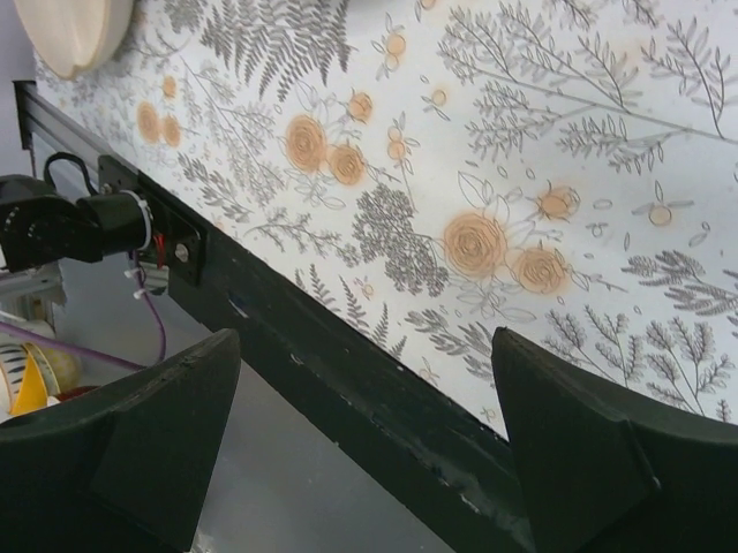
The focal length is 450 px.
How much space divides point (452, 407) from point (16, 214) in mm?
379

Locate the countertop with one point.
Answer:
(519,138)

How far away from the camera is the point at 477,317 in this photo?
0.286 metres

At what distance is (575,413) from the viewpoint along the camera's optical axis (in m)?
0.088

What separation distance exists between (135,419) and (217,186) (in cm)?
35.6

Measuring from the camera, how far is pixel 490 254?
10.60 inches

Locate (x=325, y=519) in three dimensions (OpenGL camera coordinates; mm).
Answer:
(-44, -240, -454)

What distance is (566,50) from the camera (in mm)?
216

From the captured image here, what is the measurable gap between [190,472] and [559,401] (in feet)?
0.287

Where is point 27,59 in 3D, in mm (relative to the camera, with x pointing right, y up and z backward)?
(-451, 293, -591)

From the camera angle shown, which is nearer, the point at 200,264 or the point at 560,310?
the point at 560,310

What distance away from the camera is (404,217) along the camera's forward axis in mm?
298

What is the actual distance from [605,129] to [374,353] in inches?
8.50

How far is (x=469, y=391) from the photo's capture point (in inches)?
12.01

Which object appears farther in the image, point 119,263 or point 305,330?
point 119,263

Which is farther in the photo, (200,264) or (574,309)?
(200,264)

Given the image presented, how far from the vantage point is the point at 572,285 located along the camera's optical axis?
0.806ft

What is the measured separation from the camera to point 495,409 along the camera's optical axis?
0.974 feet
